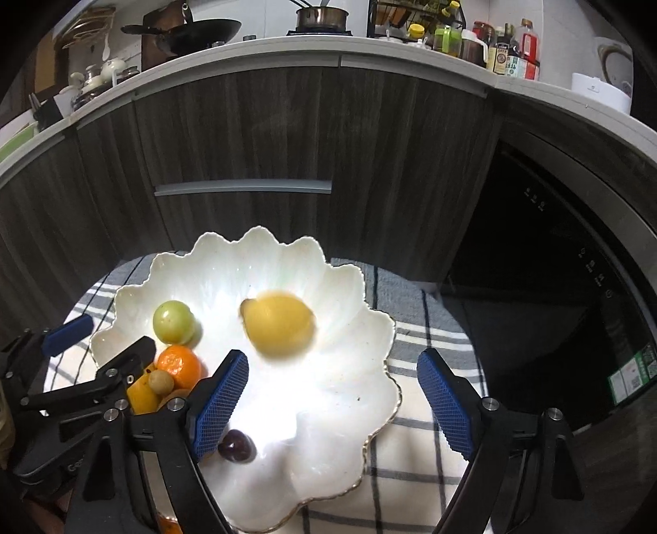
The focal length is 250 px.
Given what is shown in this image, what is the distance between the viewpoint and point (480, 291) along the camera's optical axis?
58.5cm

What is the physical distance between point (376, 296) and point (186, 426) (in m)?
0.265

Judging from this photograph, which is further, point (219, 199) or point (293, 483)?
point (219, 199)

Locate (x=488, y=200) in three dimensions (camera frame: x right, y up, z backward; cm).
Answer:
(39.7, 20.8, -52.9)

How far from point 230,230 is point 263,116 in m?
0.381

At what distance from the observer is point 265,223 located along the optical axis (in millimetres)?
736

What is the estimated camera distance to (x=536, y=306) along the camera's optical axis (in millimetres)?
358

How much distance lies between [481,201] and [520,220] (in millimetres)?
184

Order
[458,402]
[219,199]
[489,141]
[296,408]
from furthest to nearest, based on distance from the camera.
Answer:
[219,199]
[489,141]
[296,408]
[458,402]

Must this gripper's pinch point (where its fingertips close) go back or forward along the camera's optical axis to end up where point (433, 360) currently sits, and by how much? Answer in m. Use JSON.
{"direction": "back", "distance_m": 0.031}

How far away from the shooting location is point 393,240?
0.759 metres

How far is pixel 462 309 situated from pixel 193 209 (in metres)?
0.891

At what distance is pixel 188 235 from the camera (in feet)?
2.562

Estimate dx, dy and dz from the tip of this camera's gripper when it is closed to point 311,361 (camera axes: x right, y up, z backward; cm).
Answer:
(-2.2, -4.0, -10.8)

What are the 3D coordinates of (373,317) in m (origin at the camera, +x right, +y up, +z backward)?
(0.034, -0.030, -0.210)

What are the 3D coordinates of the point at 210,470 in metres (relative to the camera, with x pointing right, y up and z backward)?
(-0.102, -0.158, -0.151)

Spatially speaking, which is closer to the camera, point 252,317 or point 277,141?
point 252,317

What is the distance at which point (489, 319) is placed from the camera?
1.751ft

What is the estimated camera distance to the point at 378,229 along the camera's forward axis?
73.2 centimetres

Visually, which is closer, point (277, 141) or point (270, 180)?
point (277, 141)

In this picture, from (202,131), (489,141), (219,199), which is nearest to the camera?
(489,141)

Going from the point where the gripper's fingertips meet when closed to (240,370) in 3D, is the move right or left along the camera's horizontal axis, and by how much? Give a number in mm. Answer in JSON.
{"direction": "left", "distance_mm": 42}

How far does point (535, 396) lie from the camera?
32.0 cm

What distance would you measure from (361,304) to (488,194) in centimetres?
53.7

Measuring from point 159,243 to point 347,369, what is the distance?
0.930 m

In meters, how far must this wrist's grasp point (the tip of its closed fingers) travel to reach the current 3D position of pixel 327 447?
0.100

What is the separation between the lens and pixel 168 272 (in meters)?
0.245
